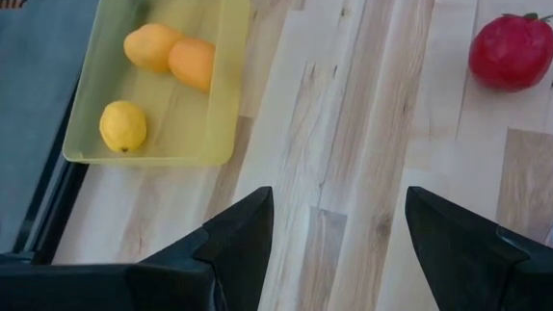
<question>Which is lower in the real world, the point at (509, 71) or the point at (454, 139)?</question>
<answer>The point at (454, 139)</answer>
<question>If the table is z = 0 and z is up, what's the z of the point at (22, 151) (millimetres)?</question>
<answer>Approx. 17 mm</answer>
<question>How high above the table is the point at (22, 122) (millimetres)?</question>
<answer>Approx. 16 mm</answer>
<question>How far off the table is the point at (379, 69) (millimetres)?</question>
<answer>Approx. 0 mm</answer>
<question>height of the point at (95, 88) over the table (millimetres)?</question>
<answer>Approx. 56 mm</answer>
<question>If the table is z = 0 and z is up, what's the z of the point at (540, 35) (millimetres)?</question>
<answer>Approx. 62 mm</answer>
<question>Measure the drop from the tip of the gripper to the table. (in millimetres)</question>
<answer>Approx. 211 mm</answer>
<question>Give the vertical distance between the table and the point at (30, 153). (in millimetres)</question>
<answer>Approx. 17 mm</answer>
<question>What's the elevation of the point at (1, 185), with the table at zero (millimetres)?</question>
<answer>Approx. 19 mm</answer>
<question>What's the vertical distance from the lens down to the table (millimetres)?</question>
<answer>Approx. 320 mm</answer>
